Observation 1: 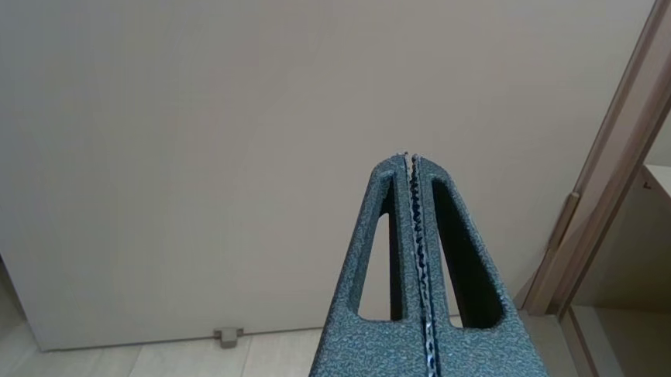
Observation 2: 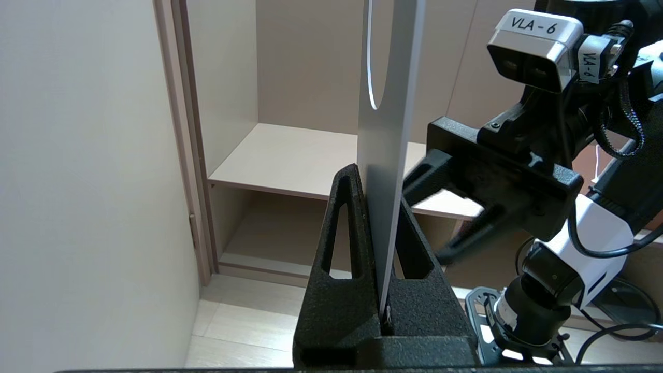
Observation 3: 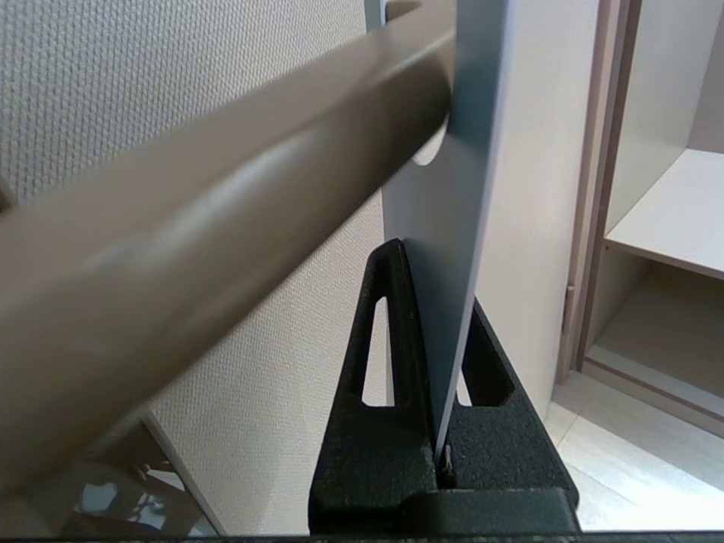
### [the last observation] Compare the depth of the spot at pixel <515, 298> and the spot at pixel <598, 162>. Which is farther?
The spot at pixel <598, 162> is farther.

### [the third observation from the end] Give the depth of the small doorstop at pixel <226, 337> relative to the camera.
Its depth is about 893 millimetres.

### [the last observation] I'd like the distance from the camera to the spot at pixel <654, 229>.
Somewhere near 936 millimetres.

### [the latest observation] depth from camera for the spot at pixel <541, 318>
It's 846 millimetres away.

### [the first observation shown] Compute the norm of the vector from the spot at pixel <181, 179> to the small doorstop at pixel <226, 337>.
Just about 339 millimetres.

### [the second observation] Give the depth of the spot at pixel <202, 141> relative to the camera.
Close to 897 millimetres.

